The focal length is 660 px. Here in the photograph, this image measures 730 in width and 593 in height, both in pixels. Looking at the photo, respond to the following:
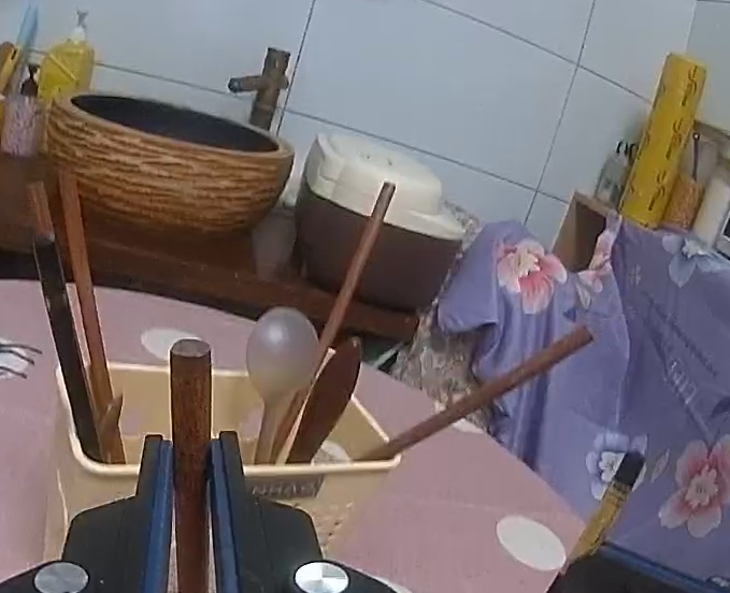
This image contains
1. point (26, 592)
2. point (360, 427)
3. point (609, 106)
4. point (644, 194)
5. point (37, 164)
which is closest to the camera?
point (26, 592)

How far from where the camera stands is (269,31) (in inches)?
46.06

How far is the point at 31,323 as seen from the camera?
55.2cm

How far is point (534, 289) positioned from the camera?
0.965 m

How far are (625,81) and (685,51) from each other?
0.209m

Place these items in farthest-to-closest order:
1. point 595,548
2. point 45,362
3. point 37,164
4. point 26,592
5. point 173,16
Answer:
point 173,16 → point 37,164 → point 45,362 → point 595,548 → point 26,592

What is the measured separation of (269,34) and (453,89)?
0.390 m

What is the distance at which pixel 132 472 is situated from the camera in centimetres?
21.2

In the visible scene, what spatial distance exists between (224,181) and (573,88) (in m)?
0.889

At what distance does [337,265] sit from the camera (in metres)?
0.881

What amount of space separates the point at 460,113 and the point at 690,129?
498mm

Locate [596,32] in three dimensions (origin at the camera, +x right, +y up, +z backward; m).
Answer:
(0.544, 0.565, -1.328)

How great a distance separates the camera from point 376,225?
0.334m

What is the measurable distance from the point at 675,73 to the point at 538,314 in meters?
0.647

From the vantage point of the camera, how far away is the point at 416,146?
1334 millimetres

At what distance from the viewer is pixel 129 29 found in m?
1.099

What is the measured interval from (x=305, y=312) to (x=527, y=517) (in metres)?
0.439

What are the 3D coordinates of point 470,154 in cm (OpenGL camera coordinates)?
(23.1, 29.5, -137.0)

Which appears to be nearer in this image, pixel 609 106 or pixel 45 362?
pixel 45 362

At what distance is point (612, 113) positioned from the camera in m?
1.412

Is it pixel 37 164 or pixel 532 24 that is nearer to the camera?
pixel 37 164

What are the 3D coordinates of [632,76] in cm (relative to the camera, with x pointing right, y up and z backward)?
(64.7, 48.8, -138.9)

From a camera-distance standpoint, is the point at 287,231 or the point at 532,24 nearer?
the point at 287,231
